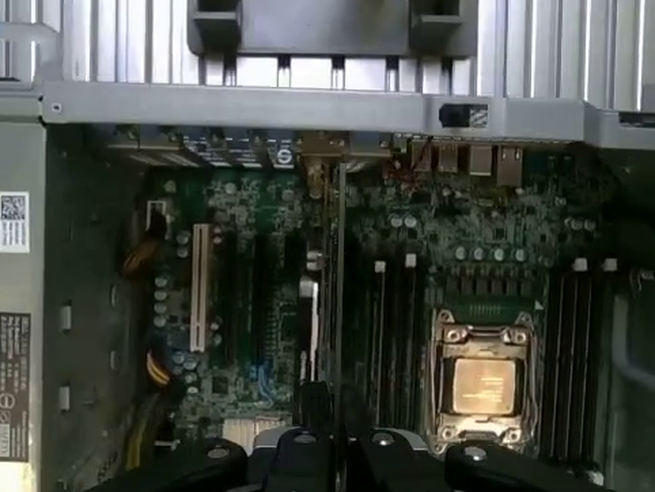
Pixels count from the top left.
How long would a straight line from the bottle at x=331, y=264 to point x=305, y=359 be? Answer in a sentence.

I don't see a bottle.

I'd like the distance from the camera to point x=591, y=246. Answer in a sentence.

The depth of point x=591, y=246 is 15.1 in.

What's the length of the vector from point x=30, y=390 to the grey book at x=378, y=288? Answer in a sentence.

This photo doesn't show any grey book.

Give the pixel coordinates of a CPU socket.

x=483, y=381

